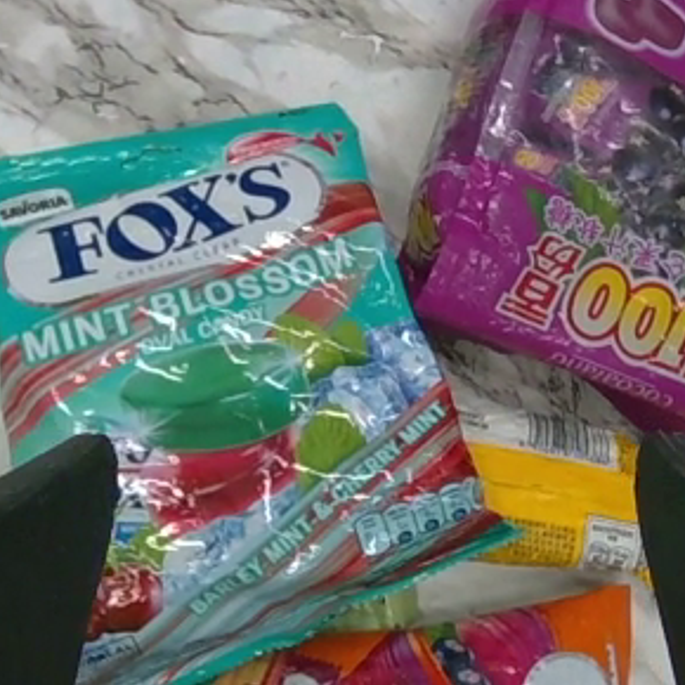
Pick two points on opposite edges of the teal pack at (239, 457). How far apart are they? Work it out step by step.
Actual span ≈ 16.1 cm
Edge pixels: (141, 136), (296, 640)
Span in pixels = √((296 - 141)² + (640 - 136)²) = 527 px
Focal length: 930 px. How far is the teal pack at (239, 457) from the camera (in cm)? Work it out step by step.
Distance from the camera = focal length · actual span / span in pixels = 930 · 16.1 / 527 = 28.4 cm
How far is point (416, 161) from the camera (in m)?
0.331
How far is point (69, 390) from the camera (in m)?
0.257
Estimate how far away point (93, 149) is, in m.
0.291
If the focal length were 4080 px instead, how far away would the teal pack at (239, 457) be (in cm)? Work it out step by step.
Distance from the camera = focal length · actual span / span in pixels = 4080 · 16.1 / 527 = 124.6 cm
